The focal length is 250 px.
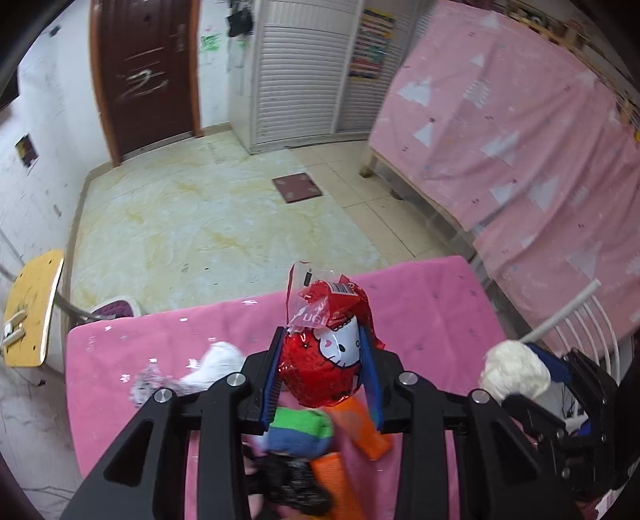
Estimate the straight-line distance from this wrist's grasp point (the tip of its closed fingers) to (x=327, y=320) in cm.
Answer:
2.6

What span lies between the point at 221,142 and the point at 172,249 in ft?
3.823

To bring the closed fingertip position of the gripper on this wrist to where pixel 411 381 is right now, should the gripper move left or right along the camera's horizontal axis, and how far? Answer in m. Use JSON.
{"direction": "right", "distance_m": 0.033}

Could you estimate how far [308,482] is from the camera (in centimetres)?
13.9

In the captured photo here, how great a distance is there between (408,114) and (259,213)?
1.064 meters

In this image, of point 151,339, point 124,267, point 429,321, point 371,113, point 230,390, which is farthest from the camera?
point 371,113

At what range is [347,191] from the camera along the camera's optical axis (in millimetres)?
1588

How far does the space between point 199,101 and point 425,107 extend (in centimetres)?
176.6

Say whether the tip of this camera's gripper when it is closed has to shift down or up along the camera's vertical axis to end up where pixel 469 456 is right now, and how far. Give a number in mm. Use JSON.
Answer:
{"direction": "down", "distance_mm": 22}

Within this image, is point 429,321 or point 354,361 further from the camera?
point 429,321

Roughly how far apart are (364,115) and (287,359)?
2.359 meters

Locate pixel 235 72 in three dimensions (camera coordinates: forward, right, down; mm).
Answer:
(1294, -638, -1485)

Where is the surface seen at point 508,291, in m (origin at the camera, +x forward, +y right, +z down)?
(1.030, 0.994, 0.105)

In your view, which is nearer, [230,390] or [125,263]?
[230,390]

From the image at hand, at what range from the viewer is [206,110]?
1642 millimetres

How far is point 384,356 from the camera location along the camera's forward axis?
0.316 ft

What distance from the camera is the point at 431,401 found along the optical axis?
0.221 feet

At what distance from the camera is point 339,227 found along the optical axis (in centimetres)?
139.1

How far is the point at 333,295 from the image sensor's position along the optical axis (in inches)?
4.44

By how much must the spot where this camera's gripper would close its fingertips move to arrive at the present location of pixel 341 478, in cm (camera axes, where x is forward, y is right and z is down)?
(2.1, 1.7, 13.8)

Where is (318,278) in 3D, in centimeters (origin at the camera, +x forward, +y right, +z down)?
(12.1, -0.1, 0.3)

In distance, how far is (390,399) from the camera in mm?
73

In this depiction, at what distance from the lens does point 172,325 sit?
0.723 ft

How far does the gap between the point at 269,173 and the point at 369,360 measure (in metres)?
1.689

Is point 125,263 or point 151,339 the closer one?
point 151,339

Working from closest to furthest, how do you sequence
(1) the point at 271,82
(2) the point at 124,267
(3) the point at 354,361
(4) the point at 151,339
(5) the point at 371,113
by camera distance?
(3) the point at 354,361
(4) the point at 151,339
(2) the point at 124,267
(1) the point at 271,82
(5) the point at 371,113

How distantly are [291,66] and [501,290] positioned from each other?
1885 mm
